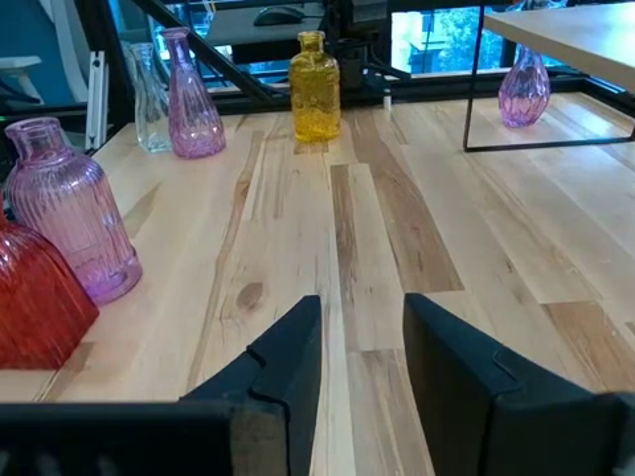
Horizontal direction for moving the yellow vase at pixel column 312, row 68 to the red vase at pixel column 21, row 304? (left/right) left
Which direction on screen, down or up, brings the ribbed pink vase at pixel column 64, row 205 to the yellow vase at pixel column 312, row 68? up
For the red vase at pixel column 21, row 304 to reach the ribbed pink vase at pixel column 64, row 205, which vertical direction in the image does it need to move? up
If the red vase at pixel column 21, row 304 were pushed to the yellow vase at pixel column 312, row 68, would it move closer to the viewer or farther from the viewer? farther
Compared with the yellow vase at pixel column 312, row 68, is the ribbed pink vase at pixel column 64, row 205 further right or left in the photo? left
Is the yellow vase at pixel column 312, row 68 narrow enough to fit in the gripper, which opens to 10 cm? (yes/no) Yes.
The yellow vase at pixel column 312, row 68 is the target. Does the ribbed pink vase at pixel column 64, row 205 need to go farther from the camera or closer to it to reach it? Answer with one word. farther
